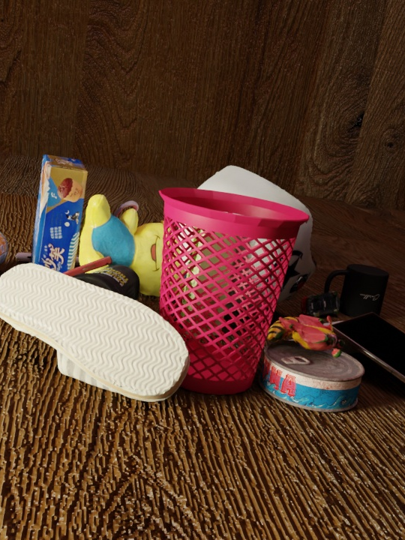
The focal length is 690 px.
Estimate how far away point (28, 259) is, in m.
1.282
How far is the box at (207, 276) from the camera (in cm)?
103.3
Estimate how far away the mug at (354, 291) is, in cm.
129.5
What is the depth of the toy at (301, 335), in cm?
91.2
